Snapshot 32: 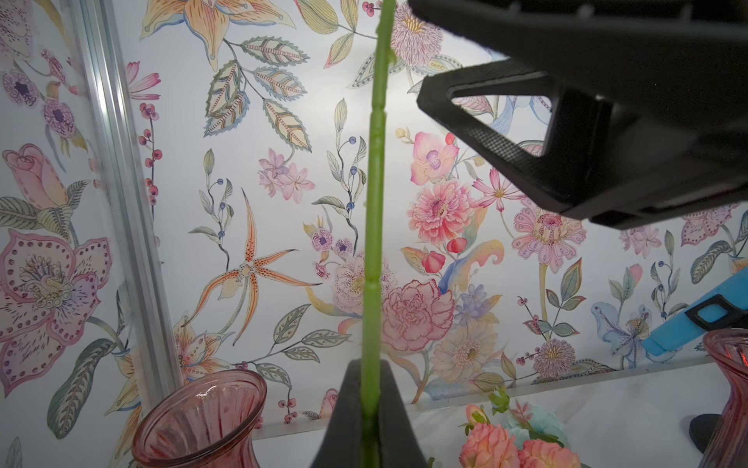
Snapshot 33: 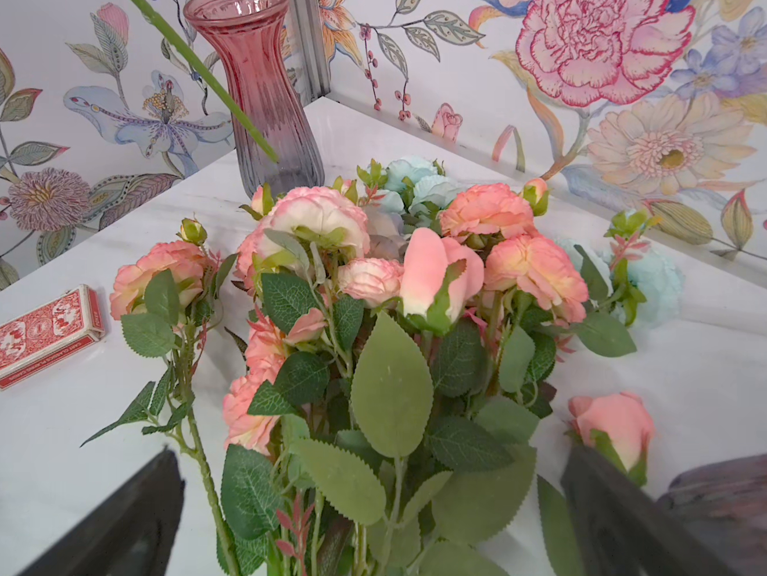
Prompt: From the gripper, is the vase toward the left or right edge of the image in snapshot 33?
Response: left

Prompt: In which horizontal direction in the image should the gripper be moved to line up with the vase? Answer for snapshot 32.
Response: left

